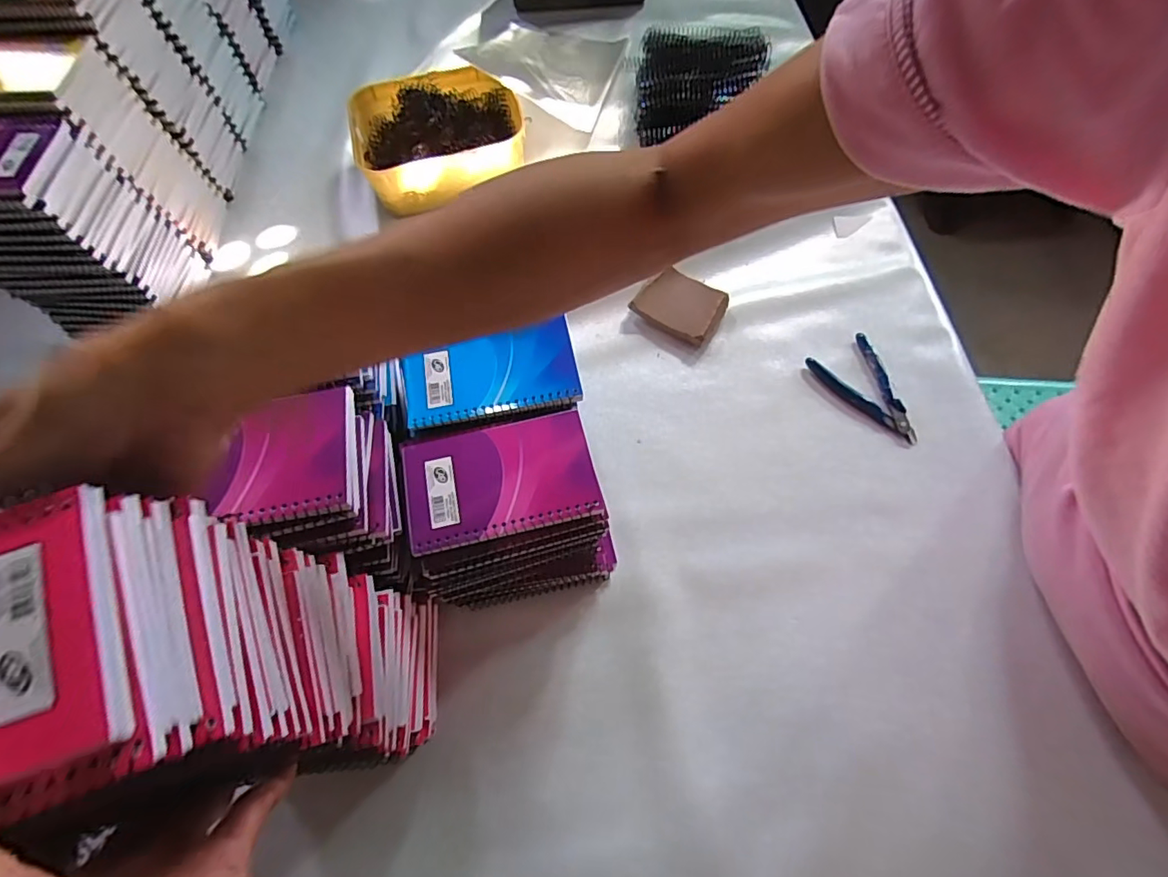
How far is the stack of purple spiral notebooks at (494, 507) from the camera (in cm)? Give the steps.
Edges: (407, 535), (603, 494)
Actual span parallel to the image plane ≈ 15.9 cm
Span in pixels = √((603 - 407)² + (535 - 494)²) = 200 px
Focal length ≈ 520 px
Depth = focal length · actual span / span in pixels = 520 · 15.9 / 200 = 41.3 cm
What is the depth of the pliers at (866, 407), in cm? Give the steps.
Edges: (855, 334), (914, 444)
Actual span parallel to the image plane ≈ 12.2 cm
Span in pixels = √((914 - 855)² + (444 - 334)²) = 125 px
Depth = focal length · actual span / span in pixels = 520 · 12.2 / 125 = 50.8 cm
